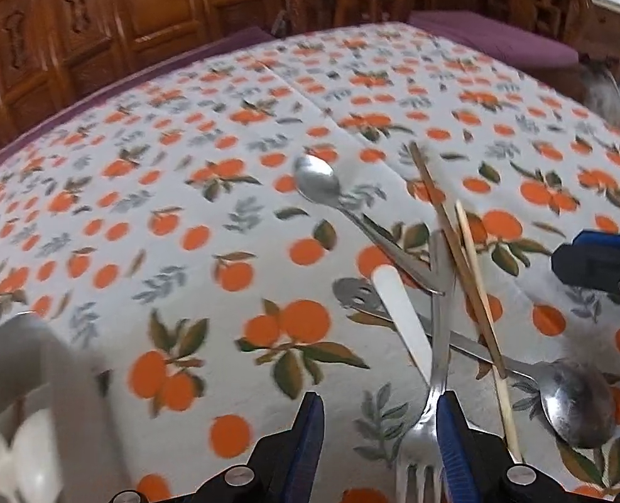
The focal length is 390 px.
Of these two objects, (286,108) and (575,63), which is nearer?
(286,108)

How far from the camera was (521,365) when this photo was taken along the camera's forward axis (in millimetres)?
159

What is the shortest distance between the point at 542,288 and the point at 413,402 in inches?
4.06

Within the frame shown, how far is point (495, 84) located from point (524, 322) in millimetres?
342

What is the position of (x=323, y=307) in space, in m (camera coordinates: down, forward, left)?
(0.029, 0.200, -0.007)

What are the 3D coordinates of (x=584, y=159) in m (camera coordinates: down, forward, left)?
(-0.094, 0.278, -0.240)

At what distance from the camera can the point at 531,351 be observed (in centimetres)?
16.4

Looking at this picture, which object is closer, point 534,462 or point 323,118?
point 534,462

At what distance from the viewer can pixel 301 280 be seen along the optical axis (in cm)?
21.4

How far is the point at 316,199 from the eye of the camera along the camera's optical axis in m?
0.262

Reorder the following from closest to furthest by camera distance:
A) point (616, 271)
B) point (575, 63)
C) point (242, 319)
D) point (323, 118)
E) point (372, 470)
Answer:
1. point (616, 271)
2. point (372, 470)
3. point (242, 319)
4. point (323, 118)
5. point (575, 63)

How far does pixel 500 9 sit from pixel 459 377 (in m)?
1.498

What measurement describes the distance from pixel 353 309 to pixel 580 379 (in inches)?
4.83

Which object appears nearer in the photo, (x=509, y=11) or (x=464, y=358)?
(x=464, y=358)

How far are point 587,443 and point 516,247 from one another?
125 mm

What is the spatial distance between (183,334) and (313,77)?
13.70 inches

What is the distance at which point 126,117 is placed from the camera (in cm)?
44.2

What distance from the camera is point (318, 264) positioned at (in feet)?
0.725

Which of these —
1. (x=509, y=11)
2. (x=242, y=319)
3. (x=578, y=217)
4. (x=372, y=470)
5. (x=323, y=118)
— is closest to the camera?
(x=372, y=470)

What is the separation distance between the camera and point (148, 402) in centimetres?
17.4

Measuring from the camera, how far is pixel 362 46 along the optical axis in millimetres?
519

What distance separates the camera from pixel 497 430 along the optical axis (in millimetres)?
140

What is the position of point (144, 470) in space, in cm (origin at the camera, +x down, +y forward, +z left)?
(9.7, 14.9, 8.3)
